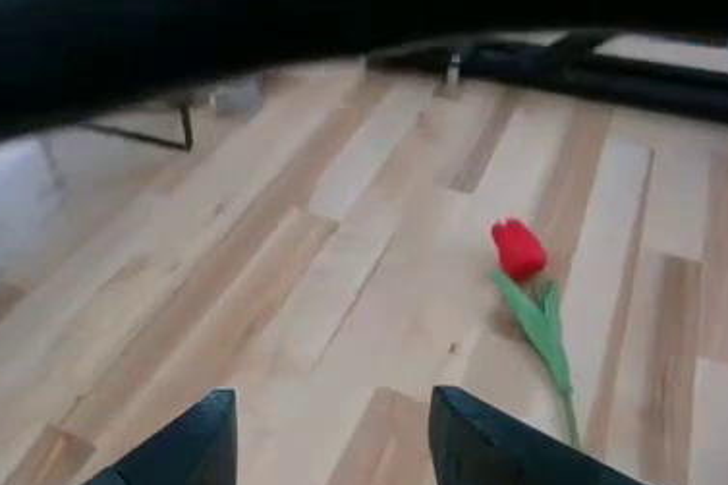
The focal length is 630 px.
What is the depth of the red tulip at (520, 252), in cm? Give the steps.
Physical size ≈ 4.6 cm
Edges: (504, 221), (532, 276)
Size in the image = √((532 − 504)² + (276 − 221)²) = 62 px
Depth = focal length × physical size / size in the image = 630 × 4.6 / 62 = 46.7 cm
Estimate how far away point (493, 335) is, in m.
0.422
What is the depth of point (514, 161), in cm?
57.0
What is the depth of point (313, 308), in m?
0.445
